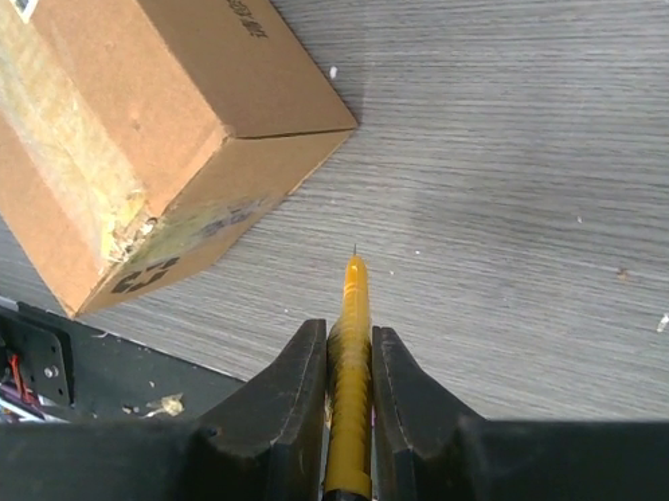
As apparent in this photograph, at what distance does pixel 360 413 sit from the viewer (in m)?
0.107

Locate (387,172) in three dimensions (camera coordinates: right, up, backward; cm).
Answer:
(2.6, 3.8, -25.8)

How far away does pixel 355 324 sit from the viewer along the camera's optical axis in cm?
14.5

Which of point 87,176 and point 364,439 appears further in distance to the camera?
point 87,176

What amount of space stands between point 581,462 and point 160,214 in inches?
7.80

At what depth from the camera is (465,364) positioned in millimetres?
260

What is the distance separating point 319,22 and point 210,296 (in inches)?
7.00

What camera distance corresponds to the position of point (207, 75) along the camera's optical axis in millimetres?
193

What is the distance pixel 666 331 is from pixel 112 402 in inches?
15.49

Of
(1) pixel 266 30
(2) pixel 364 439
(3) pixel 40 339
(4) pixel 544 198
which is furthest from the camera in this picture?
(3) pixel 40 339

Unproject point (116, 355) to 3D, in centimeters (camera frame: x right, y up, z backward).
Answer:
(-16.9, -8.1, -41.0)

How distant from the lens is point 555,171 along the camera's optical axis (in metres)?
0.218

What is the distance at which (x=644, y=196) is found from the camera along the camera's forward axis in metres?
0.202

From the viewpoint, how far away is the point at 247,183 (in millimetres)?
233

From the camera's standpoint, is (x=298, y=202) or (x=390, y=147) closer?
(x=390, y=147)

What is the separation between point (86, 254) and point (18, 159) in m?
0.058

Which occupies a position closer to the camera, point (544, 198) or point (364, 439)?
point (364, 439)

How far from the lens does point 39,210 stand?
0.252m

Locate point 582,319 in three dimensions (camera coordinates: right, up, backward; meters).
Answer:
(0.109, -0.030, -0.225)

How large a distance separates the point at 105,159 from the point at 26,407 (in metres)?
0.403

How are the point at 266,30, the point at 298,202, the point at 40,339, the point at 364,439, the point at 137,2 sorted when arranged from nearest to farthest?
the point at 364,439 < the point at 137,2 < the point at 266,30 < the point at 298,202 < the point at 40,339

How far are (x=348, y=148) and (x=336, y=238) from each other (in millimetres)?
48

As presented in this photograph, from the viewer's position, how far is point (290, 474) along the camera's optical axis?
0.063 metres
